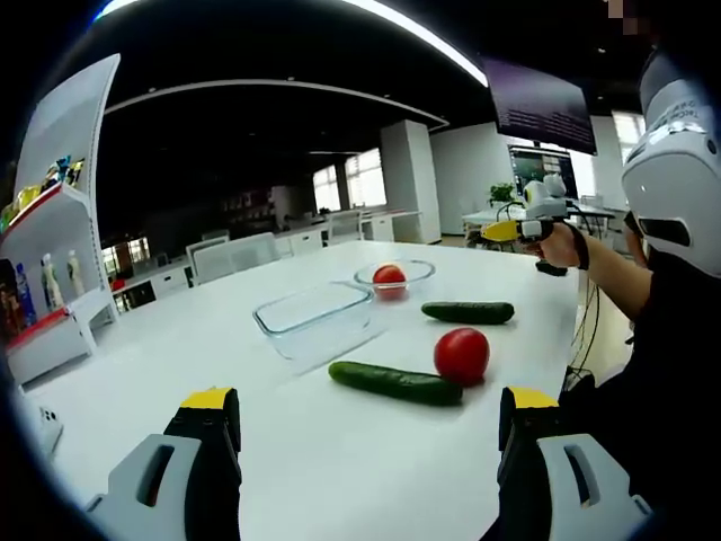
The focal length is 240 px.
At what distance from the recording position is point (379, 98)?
2923 millimetres

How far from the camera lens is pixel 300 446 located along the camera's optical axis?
18.3 centimetres

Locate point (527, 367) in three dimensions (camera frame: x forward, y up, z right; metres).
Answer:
(0.233, -0.119, 0.201)

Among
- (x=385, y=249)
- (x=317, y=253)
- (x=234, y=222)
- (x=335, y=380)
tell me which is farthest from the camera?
(x=234, y=222)

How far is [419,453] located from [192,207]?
4.139 m

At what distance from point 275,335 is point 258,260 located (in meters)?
0.958

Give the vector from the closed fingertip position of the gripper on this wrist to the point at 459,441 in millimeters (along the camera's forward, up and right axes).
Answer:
(43, -104, 87)

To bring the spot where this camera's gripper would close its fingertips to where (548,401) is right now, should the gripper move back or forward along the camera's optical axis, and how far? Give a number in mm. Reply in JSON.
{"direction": "back", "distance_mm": 59}

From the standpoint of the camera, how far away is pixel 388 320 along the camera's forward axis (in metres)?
0.422

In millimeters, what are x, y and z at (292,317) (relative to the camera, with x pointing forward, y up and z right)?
(420, -81, -140)

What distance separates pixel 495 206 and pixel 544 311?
2.602m

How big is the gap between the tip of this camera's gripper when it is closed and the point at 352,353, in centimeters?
22.7

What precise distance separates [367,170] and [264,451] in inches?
210.07

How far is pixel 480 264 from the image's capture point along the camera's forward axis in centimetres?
65.8

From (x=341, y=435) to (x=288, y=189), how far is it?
4477 millimetres

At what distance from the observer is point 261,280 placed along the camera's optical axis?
828mm

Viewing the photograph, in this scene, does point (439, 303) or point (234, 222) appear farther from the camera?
point (234, 222)

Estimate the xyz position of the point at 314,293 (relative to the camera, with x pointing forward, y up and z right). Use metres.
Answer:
(0.464, -0.040, -0.106)

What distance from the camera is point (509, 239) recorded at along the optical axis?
0.290 meters

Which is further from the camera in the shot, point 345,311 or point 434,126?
point 434,126

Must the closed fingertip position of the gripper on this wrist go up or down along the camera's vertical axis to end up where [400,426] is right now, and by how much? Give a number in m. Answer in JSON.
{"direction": "down", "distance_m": 0.102}

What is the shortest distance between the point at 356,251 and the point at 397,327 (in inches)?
28.11

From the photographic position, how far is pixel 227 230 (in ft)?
10.699

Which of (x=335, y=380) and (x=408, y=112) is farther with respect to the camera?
(x=408, y=112)

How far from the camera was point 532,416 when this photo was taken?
2.34 inches

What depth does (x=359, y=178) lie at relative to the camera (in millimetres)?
5049

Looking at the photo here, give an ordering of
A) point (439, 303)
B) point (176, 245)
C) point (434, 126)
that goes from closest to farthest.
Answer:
point (439, 303)
point (176, 245)
point (434, 126)
